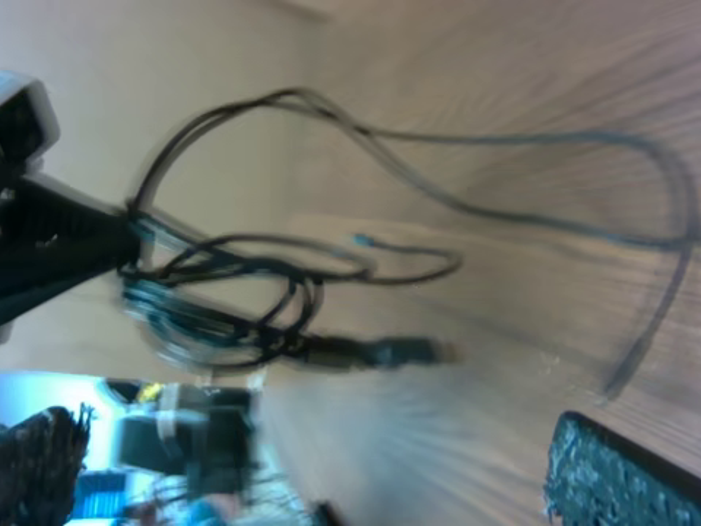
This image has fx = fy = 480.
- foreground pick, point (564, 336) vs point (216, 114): point (564, 336)
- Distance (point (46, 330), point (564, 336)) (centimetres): 85.6
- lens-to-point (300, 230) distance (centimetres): 83.3
